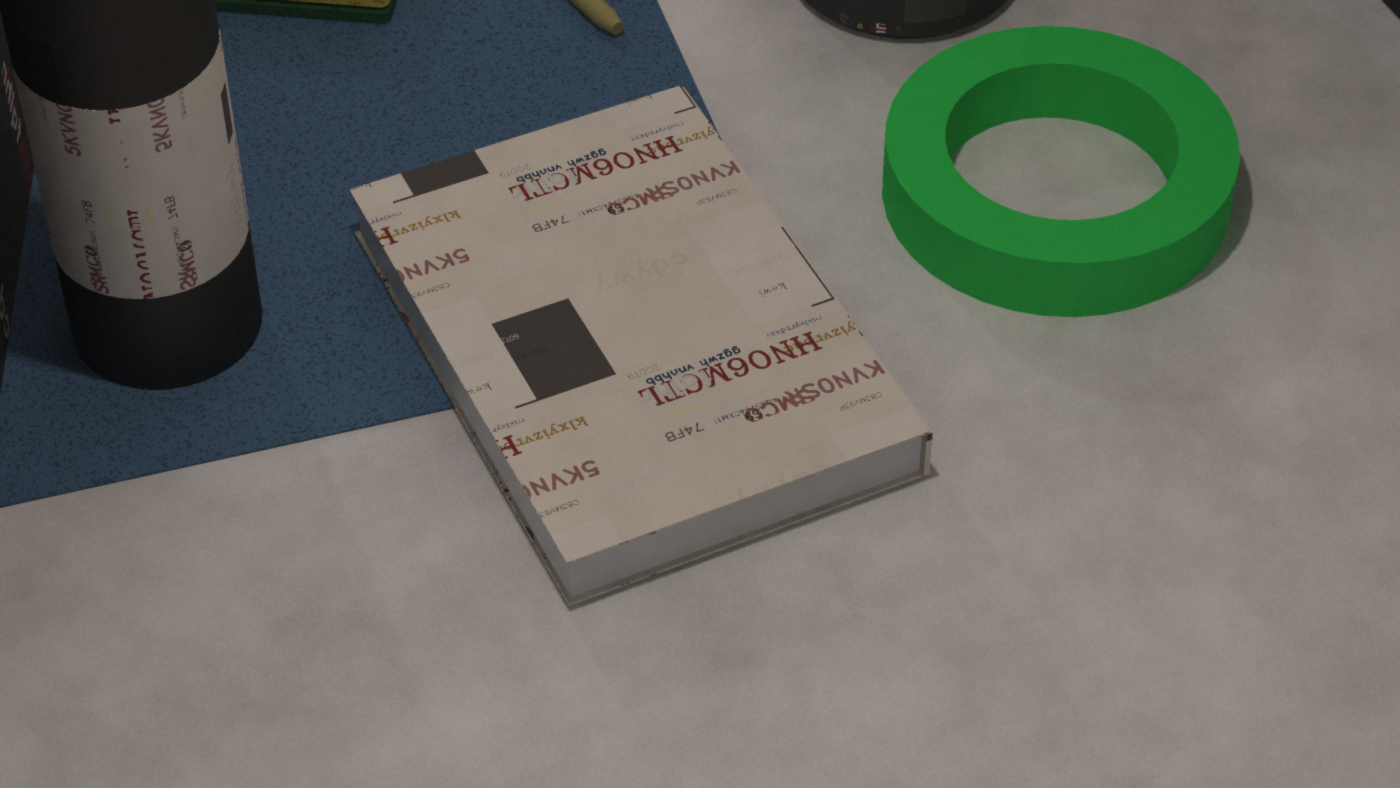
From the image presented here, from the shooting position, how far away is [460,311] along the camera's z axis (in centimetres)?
92.1

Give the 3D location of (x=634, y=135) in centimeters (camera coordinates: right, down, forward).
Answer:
(-2.1, -8.5, 97.6)

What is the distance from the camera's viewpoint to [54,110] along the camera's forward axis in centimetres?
84.6

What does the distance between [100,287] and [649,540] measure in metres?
0.184

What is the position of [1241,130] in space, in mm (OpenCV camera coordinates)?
(183, -89, 1009)

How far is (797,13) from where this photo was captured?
3.449ft

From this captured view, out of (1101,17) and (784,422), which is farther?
(1101,17)

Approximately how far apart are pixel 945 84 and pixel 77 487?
31.3 cm

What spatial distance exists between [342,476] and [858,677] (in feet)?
0.563

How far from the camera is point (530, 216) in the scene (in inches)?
37.40

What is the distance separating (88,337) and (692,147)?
0.668 feet

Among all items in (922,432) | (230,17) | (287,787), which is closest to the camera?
(287,787)

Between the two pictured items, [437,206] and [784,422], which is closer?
[784,422]

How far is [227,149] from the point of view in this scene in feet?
2.896

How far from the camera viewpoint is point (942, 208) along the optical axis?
0.947m

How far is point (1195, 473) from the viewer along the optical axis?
0.902 m

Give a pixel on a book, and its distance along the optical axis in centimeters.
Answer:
(636, 342), 91.1 centimeters

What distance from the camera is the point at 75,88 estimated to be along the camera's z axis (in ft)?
2.744
